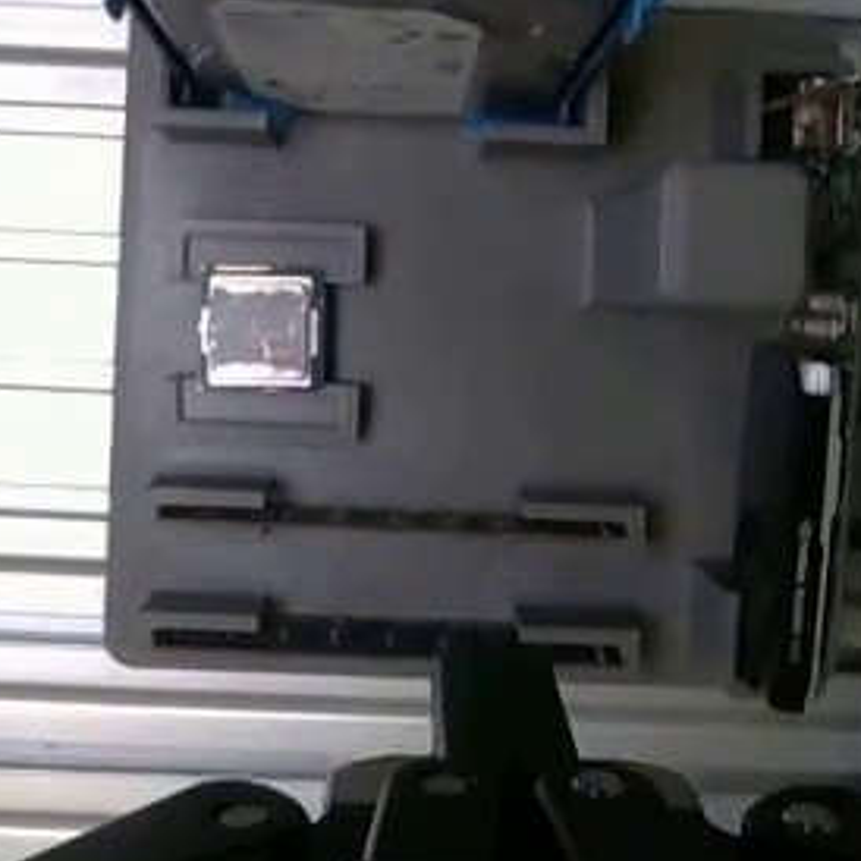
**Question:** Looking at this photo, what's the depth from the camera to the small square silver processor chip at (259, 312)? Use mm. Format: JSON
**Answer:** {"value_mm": 364}

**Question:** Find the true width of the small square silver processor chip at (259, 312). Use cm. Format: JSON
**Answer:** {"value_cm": 3.5}

